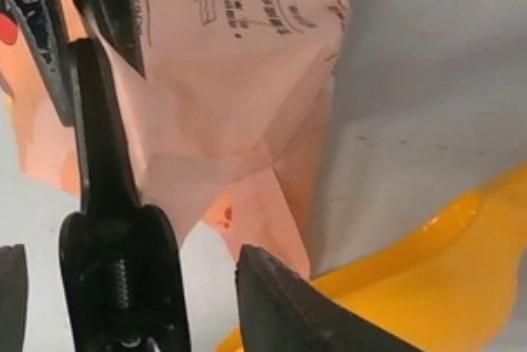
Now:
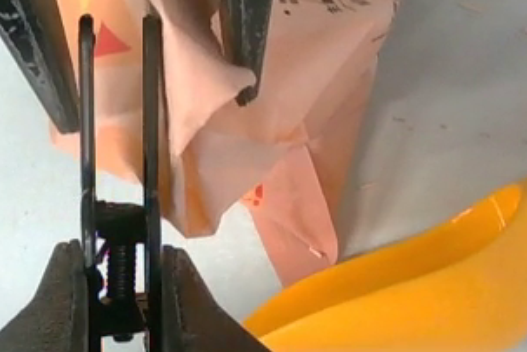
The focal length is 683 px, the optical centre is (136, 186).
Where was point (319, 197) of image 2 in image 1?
[288, 215]
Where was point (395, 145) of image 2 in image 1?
[358, 162]
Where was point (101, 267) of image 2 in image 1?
moved
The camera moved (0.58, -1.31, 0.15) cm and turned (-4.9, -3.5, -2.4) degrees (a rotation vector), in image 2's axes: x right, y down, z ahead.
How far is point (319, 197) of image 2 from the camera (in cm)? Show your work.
Same point in image 1: (288, 215)
Lens distortion: small
With the camera's turn undone = (288, 215) rotated by (4.9, 3.5, 2.4) degrees = (332, 164)
Shift in y = 164 − 197 = -33 px
Pixels from centre = 164 − 186 = -22 px
Depth = (focal length × move down − pixels from centre × move ahead) / shift = (683 × (-1.31) − (-22) × 0.15) / (-33) = (-894.73 − (-3.3)) / (-33) = -891.43 / (-33) = 27.0 cm
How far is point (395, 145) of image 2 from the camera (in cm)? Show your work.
Same point in image 1: (358, 162)
Lens distortion: small
With the camera's turn undone = (358, 162) rotated by (4.9, 3.5, 2.4) degrees = (409, 113)
Shift in y = 113 − 145 = -32 px
Pixels from centre = 113 − 186 = -73 px
Depth = (focal length × move down − pixels from centre × move ahead) / shift = (683 × (-1.31) − (-73) × 0.15) / (-32) = (-894.73 − (-10.95)) / (-32) = -883.78 / (-32) = 27.6 cm
